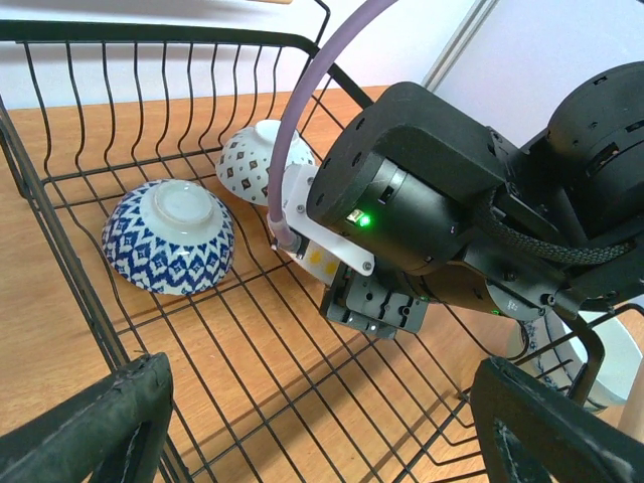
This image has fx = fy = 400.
1. what is distance of the blue-patterned bowl at pixel <172, 236> to the camera
(in inches)
About 12.4 in from the camera.
2. what is distance of the diamond-patterned bowl at pixel <257, 162> to the camera
(in inches)
About 15.8 in from the camera.
3. what is distance of the point at <389, 67> to the camera
(in inches)
About 30.3 in from the camera.
4. what is distance of the dish rack at pixel <152, 34> to the camera
(in inches)
About 13.0 in from the camera.
